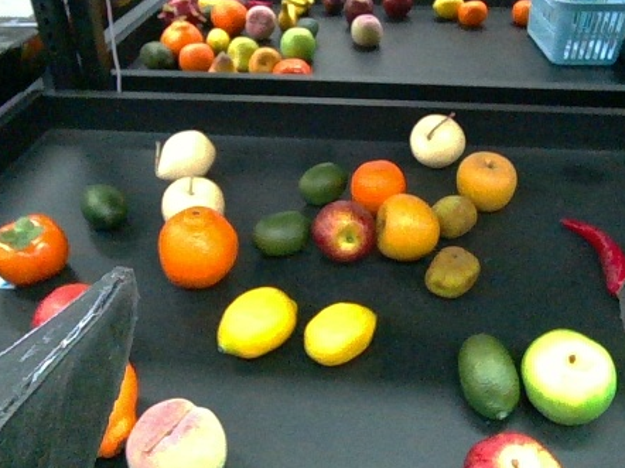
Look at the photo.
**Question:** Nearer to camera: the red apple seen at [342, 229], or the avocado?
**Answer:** the avocado

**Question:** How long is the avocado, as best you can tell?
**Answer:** 8.4 cm

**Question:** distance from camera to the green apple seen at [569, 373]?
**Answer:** 53.4 cm

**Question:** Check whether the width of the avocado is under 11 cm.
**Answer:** yes

